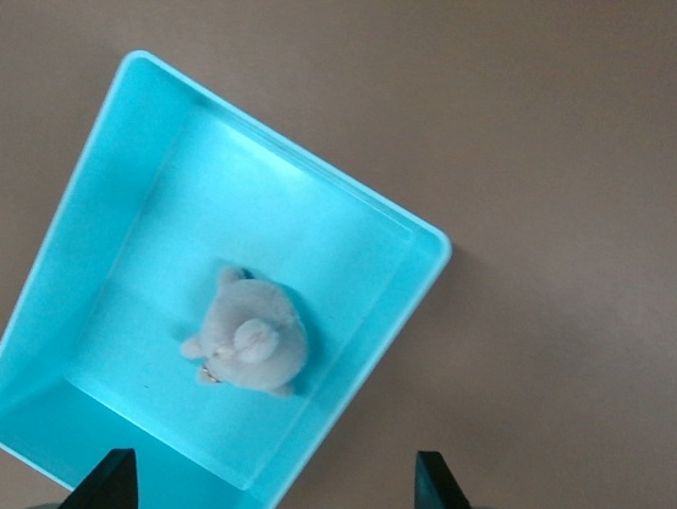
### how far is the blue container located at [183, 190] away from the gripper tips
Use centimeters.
30.8

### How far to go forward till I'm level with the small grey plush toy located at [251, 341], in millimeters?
185

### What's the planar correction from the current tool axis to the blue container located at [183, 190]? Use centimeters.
left 9.6 and up 13.4

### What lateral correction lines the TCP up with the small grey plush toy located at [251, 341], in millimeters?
left 30

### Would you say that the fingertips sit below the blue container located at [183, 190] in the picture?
yes

